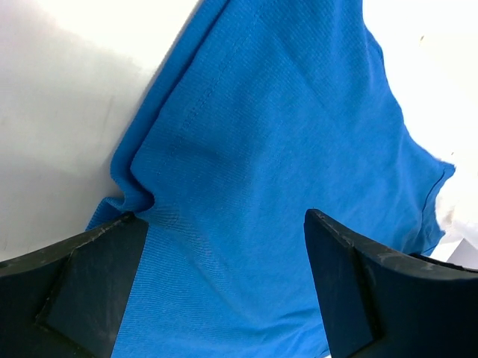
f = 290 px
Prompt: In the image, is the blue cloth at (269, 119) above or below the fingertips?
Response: above

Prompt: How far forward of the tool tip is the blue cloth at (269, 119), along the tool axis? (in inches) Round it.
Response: 2 inches

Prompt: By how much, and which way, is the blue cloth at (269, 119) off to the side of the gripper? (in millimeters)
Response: 25 millimeters to the right

